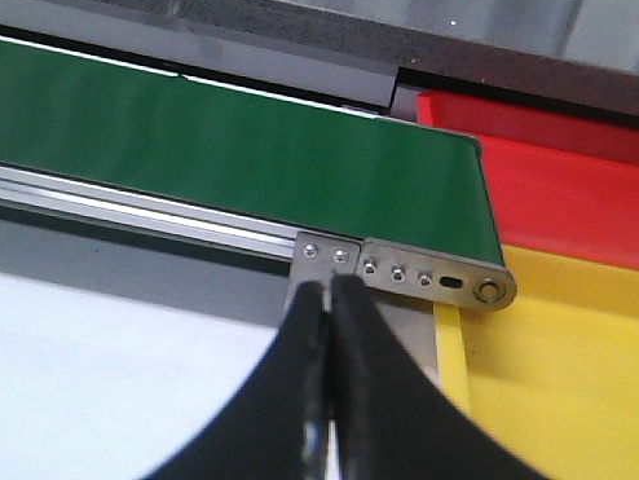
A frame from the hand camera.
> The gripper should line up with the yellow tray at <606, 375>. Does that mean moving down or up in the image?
Down
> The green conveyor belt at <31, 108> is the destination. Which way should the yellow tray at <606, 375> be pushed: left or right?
Left
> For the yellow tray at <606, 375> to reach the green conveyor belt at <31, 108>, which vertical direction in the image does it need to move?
Up
